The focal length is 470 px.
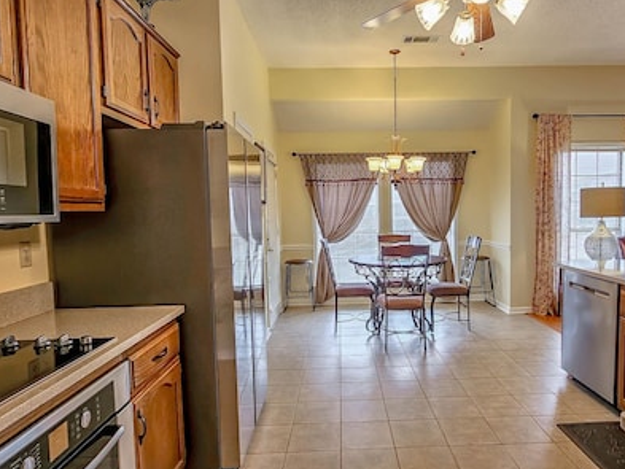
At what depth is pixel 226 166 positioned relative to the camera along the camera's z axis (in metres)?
2.22

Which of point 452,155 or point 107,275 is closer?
point 107,275

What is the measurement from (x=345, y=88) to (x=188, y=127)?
367 centimetres

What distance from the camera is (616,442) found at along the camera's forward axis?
247cm

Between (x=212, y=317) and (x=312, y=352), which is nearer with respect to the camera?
(x=212, y=317)

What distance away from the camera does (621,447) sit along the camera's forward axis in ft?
7.96

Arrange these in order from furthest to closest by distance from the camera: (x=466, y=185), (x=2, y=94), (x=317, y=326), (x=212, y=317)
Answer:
(x=466, y=185)
(x=317, y=326)
(x=212, y=317)
(x=2, y=94)

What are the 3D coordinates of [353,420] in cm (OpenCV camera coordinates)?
(26, 115, 288)

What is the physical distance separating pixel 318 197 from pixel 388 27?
2.49 metres

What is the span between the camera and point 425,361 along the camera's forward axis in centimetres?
389

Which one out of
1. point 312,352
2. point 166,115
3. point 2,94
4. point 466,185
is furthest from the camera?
point 466,185

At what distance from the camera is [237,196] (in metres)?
2.41

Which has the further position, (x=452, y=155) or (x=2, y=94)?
(x=452, y=155)

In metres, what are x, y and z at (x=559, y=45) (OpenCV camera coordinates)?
(2.52, -1.94, 4.57)

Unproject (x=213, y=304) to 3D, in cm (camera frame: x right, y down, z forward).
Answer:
(-45, 32, 221)

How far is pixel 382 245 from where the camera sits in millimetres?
5457

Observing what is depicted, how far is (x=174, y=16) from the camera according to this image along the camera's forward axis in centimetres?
316

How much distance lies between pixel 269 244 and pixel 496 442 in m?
3.23

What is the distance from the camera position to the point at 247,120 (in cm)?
409

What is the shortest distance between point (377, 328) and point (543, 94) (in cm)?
337

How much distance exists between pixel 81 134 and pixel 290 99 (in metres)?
3.87

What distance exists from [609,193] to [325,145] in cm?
363

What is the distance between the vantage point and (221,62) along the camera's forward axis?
3.15 meters
